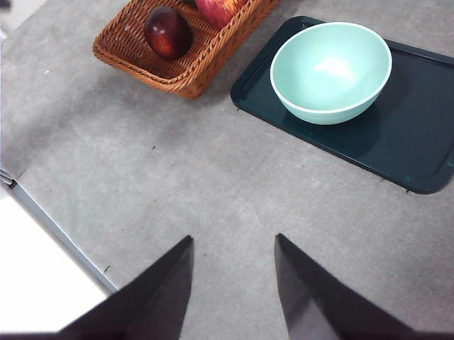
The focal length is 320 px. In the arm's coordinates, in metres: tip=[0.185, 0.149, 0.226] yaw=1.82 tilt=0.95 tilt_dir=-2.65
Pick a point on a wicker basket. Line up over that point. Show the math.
Wicker basket: at (138, 59)
Spot straight below the gripper: (302, 311)
Gap right in the image: about -0.208 m
Gap up in the image: about 0.360 m
Image right, in the arm's axes = (cos(yaw), sin(yaw)) = (cos(1.82), sin(1.82)) = (-0.247, 0.969)
Image up, in the arm's axes = (-sin(yaw), cos(yaw)) = (-0.969, -0.247)
Move = gap right * image right + gap up * image up = -0.208 * (-0.247, 0.969) + 0.360 * (-0.969, -0.247) = (-0.297, -0.290) m
Goal = tip + move = (0.185, 0.149) + (-0.297, -0.290) = (-0.112, -0.141) m
Length of the move = sqrt((-0.297)^2 + (-0.290)^2) = 0.415 m
Already lined up (within 0.02 m)? 0.415 >= 0.02, so no
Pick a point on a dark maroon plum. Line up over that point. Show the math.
Dark maroon plum: at (168, 33)
Spot straight below the gripper: (302, 311)
Gap right in the image: about -0.132 m
Gap up in the image: about 0.338 m
Image right, in the arm's axes = (cos(yaw), sin(yaw)) = (cos(1.82), sin(1.82)) = (-0.247, 0.969)
Image up, in the arm's axes = (-sin(yaw), cos(yaw)) = (-0.969, -0.247)
Move = gap right * image right + gap up * image up = -0.132 * (-0.247, 0.969) + 0.338 * (-0.969, -0.247) = (-0.295, -0.211) m
Goal = tip + move = (0.185, 0.149) + (-0.295, -0.211) = (-0.110, -0.062) m
Length of the move = sqrt((-0.295)^2 + (-0.211)^2) = 0.363 m
Already lined up (within 0.02 m)? 0.363 >= 0.02, so no
